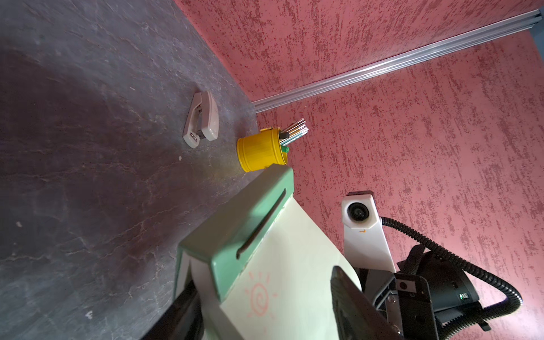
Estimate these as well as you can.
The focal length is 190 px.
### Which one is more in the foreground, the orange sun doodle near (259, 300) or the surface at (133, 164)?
orange sun doodle near (259, 300)

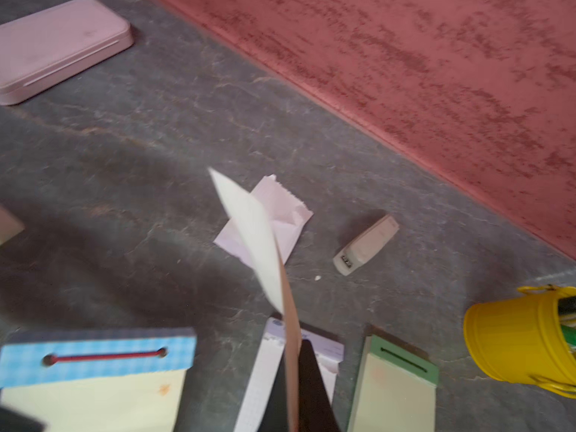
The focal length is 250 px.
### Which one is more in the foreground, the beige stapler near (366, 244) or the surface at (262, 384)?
surface at (262, 384)

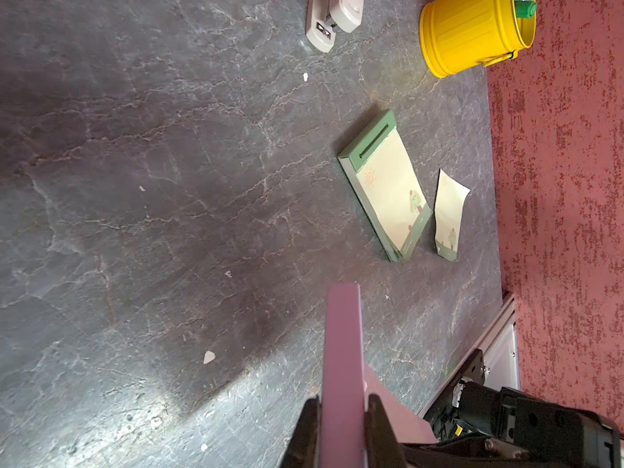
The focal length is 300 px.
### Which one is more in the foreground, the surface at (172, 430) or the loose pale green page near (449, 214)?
surface at (172, 430)

